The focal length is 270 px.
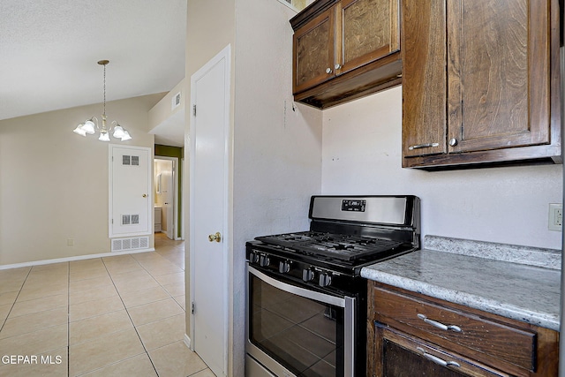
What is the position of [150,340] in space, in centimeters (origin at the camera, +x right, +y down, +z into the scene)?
(-110, 127, 222)

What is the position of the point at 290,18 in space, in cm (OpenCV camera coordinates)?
(6, -122, 190)

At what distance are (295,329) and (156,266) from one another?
381 cm

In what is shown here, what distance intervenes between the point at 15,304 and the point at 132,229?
8.05ft

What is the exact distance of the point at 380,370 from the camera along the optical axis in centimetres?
105

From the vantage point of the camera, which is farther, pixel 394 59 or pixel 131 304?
pixel 131 304

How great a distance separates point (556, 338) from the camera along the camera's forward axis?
699 millimetres

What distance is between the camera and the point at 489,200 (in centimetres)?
134

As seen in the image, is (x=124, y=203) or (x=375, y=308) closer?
(x=375, y=308)

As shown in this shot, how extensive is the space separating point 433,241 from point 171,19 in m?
2.89

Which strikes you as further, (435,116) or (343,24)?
(343,24)

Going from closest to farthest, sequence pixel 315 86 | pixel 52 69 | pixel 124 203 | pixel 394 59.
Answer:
pixel 394 59 < pixel 315 86 < pixel 52 69 < pixel 124 203

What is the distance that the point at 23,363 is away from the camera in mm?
1922

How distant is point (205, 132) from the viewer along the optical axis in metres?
1.94

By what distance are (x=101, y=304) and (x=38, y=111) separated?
10.9 ft

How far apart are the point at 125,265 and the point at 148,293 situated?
159 centimetres

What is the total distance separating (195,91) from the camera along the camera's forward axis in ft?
6.91

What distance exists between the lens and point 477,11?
109 cm

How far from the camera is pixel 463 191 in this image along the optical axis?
1422 millimetres

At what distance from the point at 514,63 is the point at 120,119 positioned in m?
5.83

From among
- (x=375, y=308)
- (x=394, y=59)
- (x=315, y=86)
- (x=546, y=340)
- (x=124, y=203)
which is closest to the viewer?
(x=546, y=340)

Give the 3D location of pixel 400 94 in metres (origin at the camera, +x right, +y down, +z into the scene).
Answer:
(0.74, -0.59, 1.66)

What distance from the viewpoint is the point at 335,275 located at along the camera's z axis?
3.72ft
